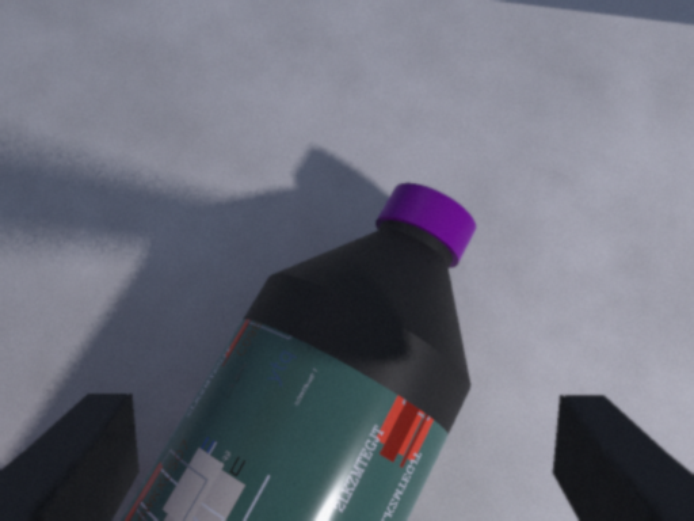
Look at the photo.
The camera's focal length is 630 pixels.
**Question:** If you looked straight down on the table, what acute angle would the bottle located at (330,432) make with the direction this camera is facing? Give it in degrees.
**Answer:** 25°

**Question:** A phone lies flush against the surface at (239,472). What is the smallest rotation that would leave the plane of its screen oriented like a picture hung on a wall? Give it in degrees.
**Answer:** 75°

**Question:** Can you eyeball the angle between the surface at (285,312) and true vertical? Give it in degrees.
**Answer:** 54°

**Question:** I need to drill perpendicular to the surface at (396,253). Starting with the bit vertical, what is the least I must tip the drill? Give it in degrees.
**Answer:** 37°

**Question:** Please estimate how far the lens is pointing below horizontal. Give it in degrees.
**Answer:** 73°

